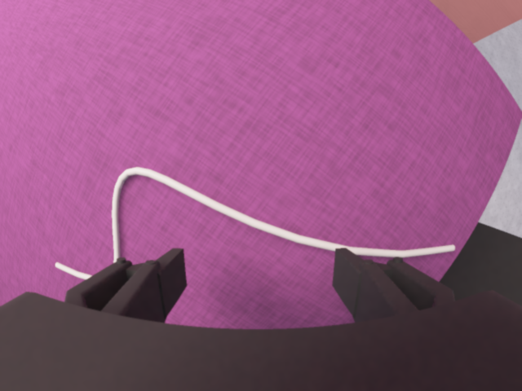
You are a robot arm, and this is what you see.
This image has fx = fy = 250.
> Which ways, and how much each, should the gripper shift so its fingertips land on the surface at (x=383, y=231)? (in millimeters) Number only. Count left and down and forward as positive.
[-87, -11, +31]
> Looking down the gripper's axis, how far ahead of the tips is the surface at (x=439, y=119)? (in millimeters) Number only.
25
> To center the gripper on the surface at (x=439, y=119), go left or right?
right
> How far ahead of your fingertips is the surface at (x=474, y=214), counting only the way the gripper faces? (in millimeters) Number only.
26
